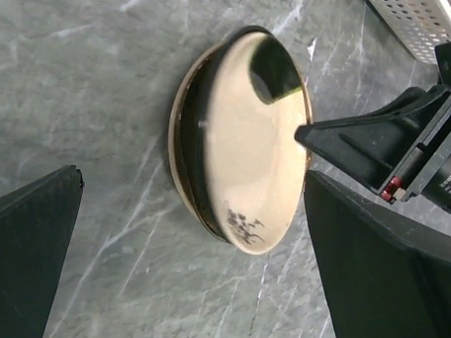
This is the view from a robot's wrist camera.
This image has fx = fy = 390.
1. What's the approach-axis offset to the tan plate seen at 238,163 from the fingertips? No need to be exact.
8 cm or so.
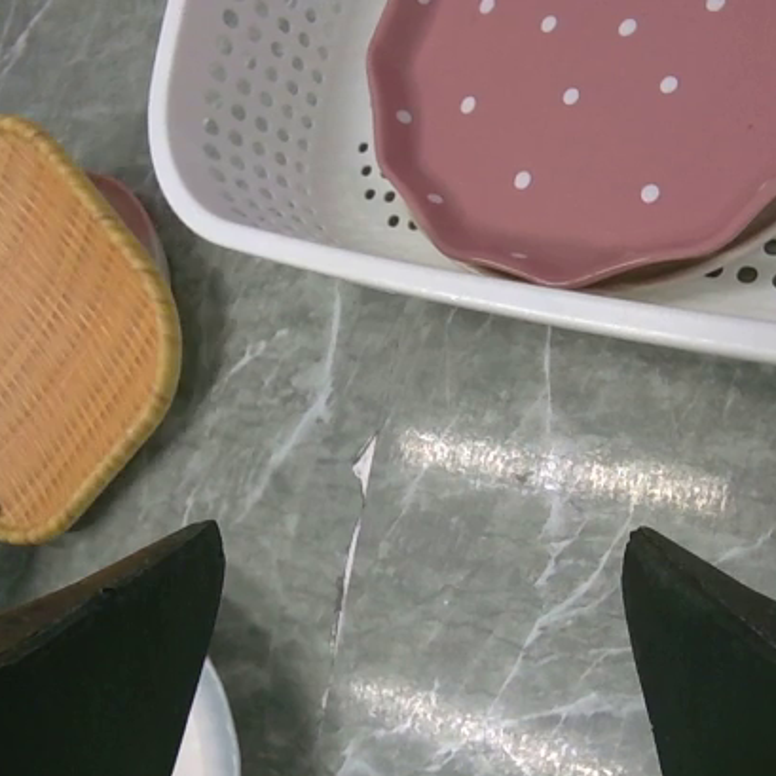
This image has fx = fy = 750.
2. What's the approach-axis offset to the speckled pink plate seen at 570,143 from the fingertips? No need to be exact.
18 cm or so.
